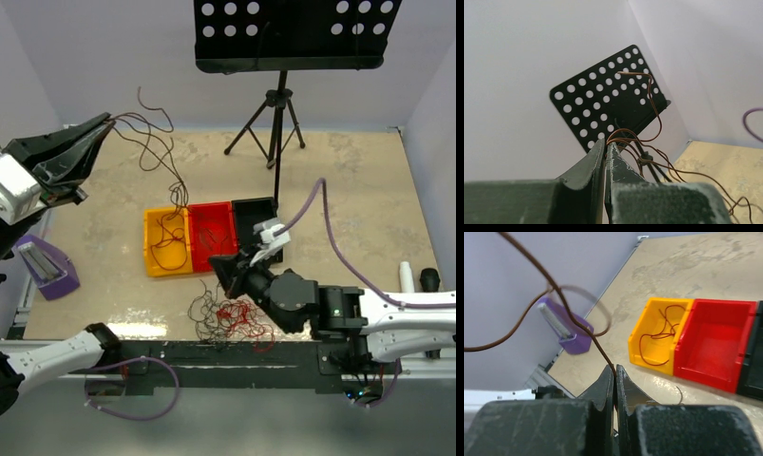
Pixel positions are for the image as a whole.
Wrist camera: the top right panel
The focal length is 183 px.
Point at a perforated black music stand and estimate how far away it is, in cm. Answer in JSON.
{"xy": [609, 112], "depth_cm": 59.3}
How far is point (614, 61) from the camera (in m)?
0.625
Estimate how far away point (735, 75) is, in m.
0.774
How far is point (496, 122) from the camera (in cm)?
63.7
